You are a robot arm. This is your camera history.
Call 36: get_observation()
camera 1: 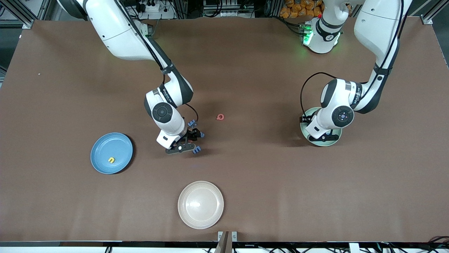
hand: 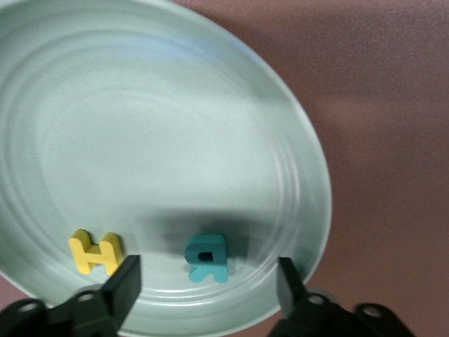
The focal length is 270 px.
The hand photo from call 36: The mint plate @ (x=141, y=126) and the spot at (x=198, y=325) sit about 13.7 cm from each other.
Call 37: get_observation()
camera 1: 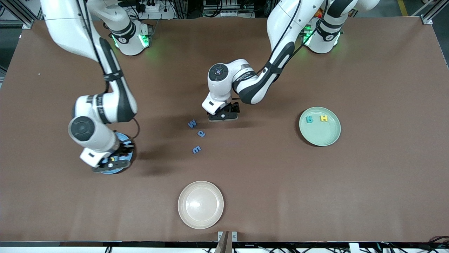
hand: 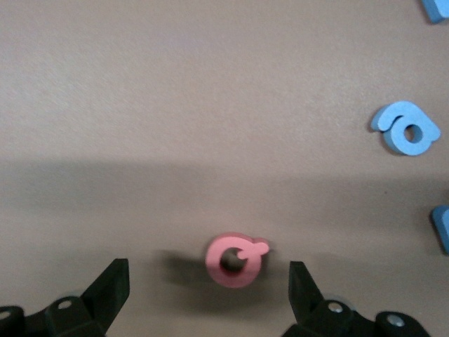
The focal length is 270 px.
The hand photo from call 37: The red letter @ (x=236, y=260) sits 16.9 cm from the camera.
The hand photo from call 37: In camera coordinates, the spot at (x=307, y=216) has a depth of 16.6 cm.
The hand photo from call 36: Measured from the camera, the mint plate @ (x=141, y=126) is 13.8 cm away.
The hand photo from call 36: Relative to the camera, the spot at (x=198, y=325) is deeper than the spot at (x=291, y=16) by 6.9 cm.
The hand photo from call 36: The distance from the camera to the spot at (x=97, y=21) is 10.8 cm.
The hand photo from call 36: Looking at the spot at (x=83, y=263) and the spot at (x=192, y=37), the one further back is the spot at (x=83, y=263).
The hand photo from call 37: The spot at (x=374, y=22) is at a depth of 15.5 cm.
